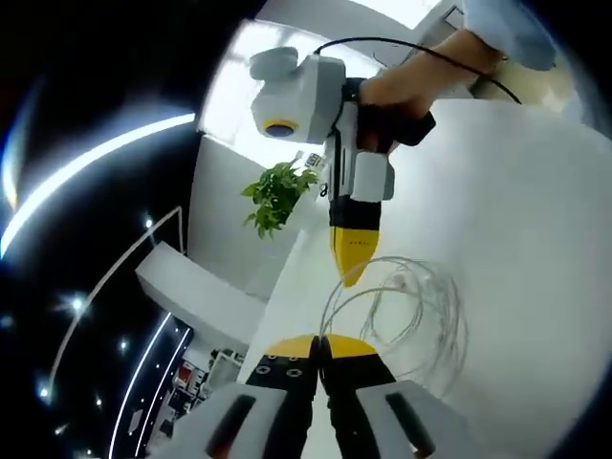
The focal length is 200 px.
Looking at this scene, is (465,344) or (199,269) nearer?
(465,344)

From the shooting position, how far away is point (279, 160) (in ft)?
6.934

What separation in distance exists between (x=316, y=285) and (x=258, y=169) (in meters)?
2.099

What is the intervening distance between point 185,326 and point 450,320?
17.286 ft

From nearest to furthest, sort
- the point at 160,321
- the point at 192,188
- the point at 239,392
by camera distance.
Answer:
1. the point at 239,392
2. the point at 192,188
3. the point at 160,321

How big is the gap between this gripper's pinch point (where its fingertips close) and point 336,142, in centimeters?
12.3

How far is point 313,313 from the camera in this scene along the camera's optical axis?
1.138 ft

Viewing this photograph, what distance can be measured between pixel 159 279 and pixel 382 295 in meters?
2.826

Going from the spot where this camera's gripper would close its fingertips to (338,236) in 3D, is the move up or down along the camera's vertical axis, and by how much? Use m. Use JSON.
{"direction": "up", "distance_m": 0.054}

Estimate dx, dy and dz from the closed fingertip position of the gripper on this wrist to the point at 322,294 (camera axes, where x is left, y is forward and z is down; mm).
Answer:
(-16, 232, 45)

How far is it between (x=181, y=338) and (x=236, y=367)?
338.7 cm

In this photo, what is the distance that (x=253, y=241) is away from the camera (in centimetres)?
275.9

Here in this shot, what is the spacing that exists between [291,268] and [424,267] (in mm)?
806

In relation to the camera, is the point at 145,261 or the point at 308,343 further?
the point at 145,261

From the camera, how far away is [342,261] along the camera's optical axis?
0.141 meters

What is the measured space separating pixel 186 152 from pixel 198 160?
0.244 metres

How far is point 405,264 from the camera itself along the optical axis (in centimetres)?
18.2

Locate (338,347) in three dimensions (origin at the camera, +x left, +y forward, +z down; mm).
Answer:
(-12, 92, 54)

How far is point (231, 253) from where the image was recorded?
9.726 ft

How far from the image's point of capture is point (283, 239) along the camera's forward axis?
2.645m

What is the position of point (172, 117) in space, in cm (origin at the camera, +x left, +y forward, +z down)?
(142.3, 133.6, -124.1)

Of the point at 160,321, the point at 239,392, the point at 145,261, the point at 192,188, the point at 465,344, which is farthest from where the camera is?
the point at 160,321

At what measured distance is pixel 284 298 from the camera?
0.668 meters

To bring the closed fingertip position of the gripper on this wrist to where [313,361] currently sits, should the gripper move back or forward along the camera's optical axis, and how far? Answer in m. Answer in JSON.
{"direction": "back", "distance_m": 0.041}

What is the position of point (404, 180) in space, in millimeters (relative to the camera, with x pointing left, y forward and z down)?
(-138, 281, -95)

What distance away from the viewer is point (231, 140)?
2.032 m

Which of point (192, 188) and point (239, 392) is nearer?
point (239, 392)
